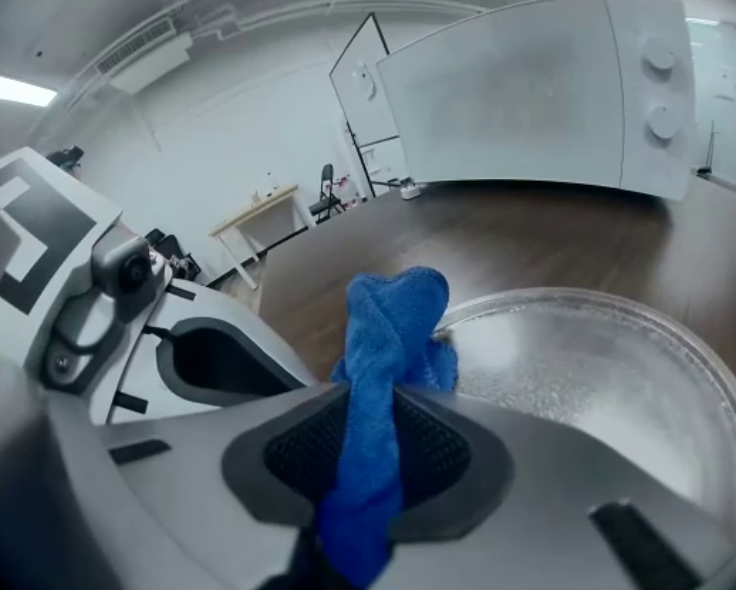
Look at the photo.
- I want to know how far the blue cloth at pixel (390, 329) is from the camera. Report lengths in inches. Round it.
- Around 4 inches
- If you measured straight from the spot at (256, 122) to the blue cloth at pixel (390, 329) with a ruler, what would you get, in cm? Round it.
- Around 330 centimetres
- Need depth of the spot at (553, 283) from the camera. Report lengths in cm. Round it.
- Around 14 centimetres
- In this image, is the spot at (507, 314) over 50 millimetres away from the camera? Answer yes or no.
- Yes
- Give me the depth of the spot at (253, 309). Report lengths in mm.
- Around 1944 millimetres
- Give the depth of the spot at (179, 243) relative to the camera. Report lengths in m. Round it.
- Around 2.42 metres
